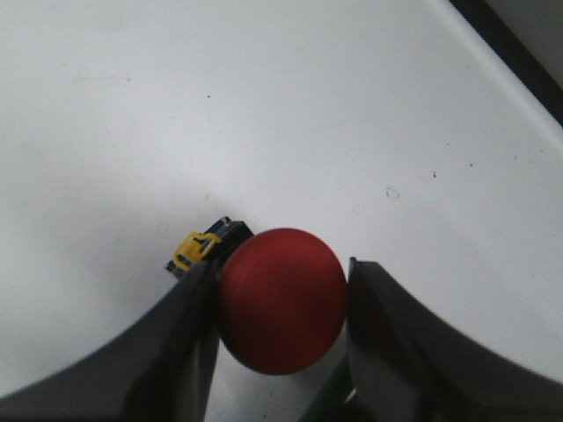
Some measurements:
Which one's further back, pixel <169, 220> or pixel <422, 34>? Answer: pixel <422, 34>
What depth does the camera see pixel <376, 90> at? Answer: 247 mm
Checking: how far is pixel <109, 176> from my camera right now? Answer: 203 mm
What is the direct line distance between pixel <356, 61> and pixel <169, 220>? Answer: 135 mm
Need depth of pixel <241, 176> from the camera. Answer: 221 mm
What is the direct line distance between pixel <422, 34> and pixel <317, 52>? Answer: 69 mm
